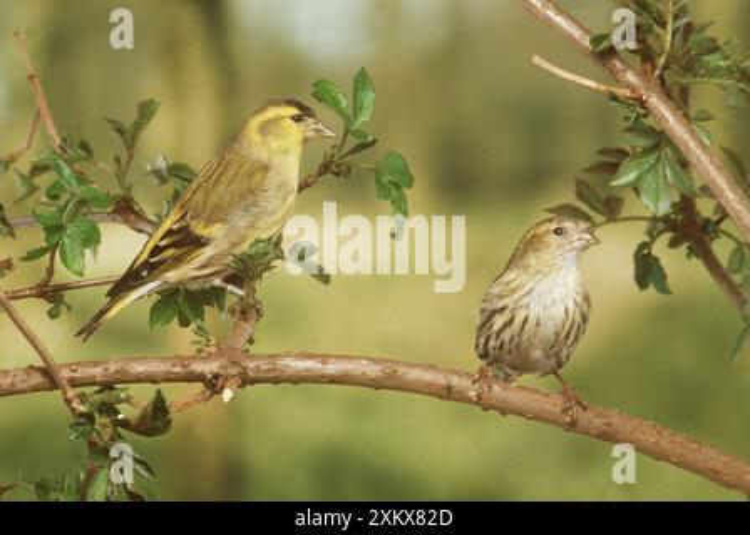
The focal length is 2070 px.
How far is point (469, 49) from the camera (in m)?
1.044
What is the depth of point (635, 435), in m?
0.657
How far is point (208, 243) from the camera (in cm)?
73.0
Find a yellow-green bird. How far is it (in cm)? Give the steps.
Position in the image: (223, 206)
Edges: (86, 336), (313, 112)
Span in the image = sqrt((313 - 86)^2 + (336 - 112)^2) = 319 px
Physical span ≈ 11.3 cm
Distance = focal length * physical span / span in the image = 2070 * 11.3 / 319 = 73.3 cm
